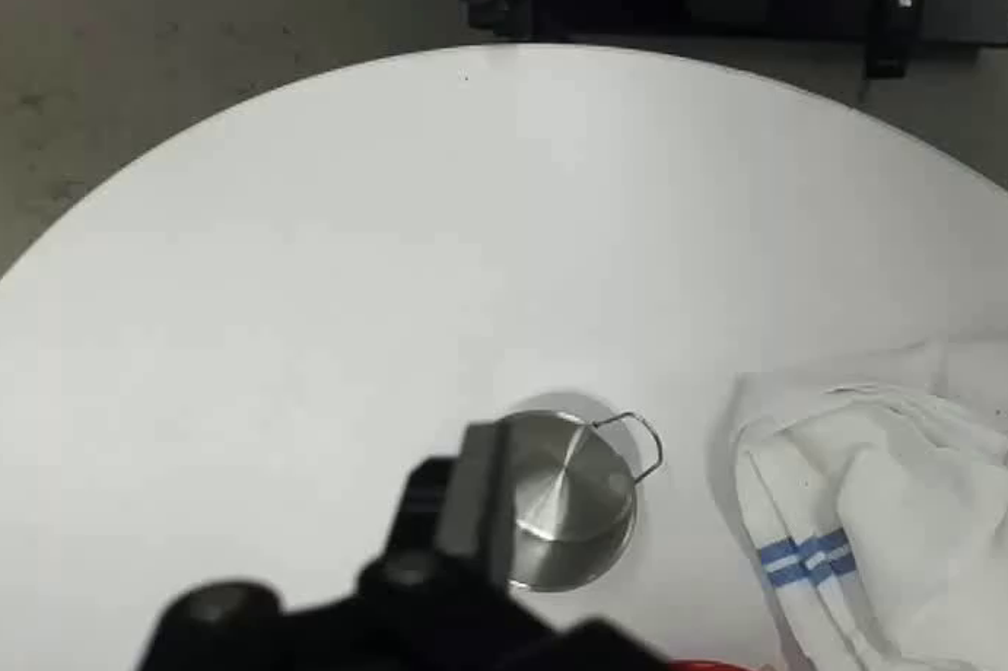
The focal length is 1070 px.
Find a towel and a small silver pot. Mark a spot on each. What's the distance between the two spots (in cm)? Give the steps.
Towel: at (919, 451), depth ≈ 53.2 cm
Small silver pot: at (575, 485), depth ≈ 58.9 cm
Gap in the image plane ≈ 17.4 cm
Depth gap = 58.9 − 53.2 = 5.7 cm
Total distance = √(gap in the image plane² + depth gap²) = √(17.4² + 5.7²) = 18.3 cm
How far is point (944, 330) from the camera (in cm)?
56.6
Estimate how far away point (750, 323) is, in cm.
58.5
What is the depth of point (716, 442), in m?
0.599
